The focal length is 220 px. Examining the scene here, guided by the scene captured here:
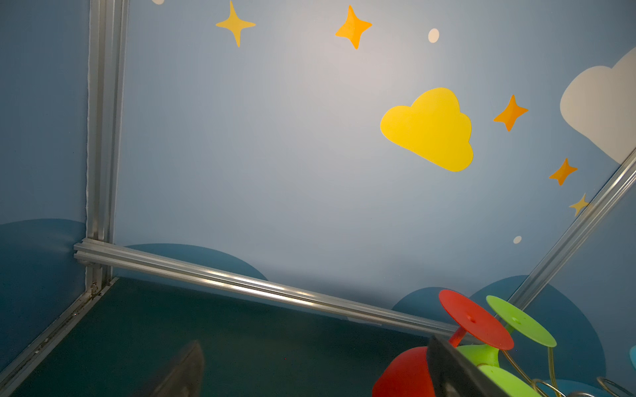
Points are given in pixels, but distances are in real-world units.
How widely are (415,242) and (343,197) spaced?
24.8 centimetres

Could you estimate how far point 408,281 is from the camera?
0.658 metres

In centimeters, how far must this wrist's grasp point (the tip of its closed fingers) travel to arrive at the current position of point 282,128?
40.9

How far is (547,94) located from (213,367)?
0.865 m

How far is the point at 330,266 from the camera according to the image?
591 mm

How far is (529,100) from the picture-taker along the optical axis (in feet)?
1.590

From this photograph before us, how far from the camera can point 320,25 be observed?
1.241 feet

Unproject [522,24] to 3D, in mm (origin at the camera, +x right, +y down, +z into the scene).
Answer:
(393, -346, 422)

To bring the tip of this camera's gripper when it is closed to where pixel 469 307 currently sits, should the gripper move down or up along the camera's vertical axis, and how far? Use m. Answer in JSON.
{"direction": "down", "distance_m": 0.042}

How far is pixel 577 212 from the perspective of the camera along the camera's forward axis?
2.091ft

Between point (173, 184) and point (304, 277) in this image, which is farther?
point (304, 277)

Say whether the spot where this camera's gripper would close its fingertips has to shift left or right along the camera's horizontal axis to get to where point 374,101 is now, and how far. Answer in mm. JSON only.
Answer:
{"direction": "right", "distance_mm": 122}

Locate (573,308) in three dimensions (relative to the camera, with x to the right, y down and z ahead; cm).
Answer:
(74.4, 23.0, 63.5)

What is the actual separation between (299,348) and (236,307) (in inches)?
7.01

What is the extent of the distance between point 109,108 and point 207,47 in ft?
0.633

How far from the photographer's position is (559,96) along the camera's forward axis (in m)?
0.491

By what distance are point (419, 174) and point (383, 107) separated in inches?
6.71

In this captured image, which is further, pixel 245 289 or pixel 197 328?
pixel 245 289

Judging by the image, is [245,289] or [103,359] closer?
[103,359]

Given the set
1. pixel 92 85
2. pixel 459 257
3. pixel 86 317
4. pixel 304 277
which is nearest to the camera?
pixel 92 85

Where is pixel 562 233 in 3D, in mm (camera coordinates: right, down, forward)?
(742, 31, 664)

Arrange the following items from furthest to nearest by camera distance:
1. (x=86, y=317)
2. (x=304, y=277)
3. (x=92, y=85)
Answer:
(x=304, y=277)
(x=86, y=317)
(x=92, y=85)

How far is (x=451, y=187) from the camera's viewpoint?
546 millimetres

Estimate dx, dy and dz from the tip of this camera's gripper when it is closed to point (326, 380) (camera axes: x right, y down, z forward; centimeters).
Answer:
(3.1, 27.6, 39.6)

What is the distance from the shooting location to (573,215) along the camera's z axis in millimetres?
641

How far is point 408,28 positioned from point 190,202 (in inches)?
20.32

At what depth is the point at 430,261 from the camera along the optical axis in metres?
0.636
